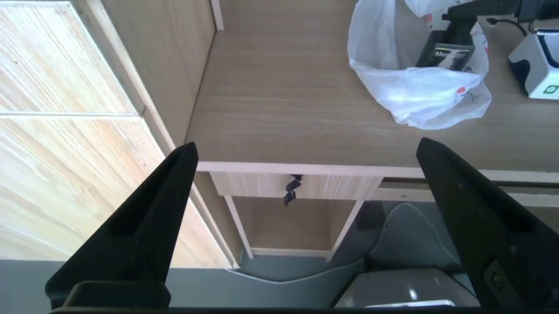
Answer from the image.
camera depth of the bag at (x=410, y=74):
41.1 cm
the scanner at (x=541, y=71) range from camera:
47.8 cm
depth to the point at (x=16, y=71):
27.1 cm
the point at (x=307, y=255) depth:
104.1 cm
